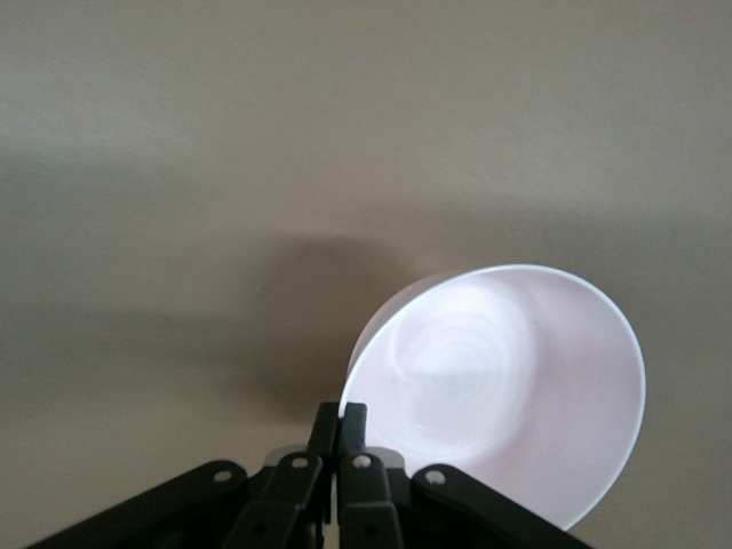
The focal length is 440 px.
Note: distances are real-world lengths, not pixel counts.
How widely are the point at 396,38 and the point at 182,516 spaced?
0.237 m

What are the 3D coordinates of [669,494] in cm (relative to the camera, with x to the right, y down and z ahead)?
(21.7, 15.6, 31.8)

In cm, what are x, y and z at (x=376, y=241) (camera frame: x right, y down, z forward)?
(0.4, -2.2, 25.8)

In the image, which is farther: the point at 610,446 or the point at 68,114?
the point at 68,114

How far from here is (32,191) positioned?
0.759 ft

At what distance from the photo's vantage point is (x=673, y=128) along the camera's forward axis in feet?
0.877

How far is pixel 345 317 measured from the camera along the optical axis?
0.264 m

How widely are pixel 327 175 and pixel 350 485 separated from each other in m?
0.178

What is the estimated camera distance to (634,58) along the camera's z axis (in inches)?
10.07

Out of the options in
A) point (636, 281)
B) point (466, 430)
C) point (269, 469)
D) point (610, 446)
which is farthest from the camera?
point (636, 281)

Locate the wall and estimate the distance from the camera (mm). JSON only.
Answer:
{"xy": [309, 149], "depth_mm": 244}

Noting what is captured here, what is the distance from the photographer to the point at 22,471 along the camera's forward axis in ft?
0.852

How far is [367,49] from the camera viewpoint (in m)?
0.237

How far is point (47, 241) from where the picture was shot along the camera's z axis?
0.237m

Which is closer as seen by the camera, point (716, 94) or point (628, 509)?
point (716, 94)

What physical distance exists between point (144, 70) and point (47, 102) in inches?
2.02

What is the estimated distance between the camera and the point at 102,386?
25.6cm

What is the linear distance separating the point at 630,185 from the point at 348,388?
0.226 meters
